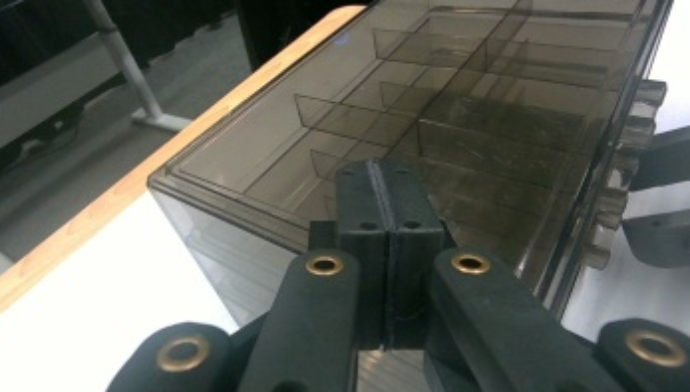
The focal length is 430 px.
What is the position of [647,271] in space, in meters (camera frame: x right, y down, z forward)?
(0.145, 0.036, 0.205)

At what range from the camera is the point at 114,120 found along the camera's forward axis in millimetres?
1900

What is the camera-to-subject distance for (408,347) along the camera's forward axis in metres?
0.09

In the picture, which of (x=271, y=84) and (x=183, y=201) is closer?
(x=183, y=201)

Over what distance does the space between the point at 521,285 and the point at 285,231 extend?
0.217 ft

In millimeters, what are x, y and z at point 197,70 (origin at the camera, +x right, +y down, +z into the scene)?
(-746, -633, 2196)

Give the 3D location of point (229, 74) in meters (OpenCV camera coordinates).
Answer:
(-0.555, -0.583, 2.088)

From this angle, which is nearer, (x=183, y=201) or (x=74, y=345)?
(x=183, y=201)

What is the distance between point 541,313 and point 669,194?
0.755ft

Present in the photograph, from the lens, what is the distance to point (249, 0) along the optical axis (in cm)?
132.3

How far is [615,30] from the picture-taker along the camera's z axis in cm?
22.8

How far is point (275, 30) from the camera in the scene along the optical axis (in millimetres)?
1413

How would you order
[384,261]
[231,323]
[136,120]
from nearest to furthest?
1. [384,261]
2. [231,323]
3. [136,120]

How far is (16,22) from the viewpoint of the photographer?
164.8cm

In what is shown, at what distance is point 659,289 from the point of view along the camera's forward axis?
7.79 inches

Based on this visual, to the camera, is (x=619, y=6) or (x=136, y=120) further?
(x=136, y=120)

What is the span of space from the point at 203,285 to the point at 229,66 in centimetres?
210.1

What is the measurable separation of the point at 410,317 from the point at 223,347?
1.58 inches

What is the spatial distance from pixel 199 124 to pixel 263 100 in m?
0.26

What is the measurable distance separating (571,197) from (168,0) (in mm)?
2622

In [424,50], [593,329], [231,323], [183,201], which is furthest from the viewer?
[424,50]

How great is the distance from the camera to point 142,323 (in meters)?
0.23

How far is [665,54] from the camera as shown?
0.34 metres
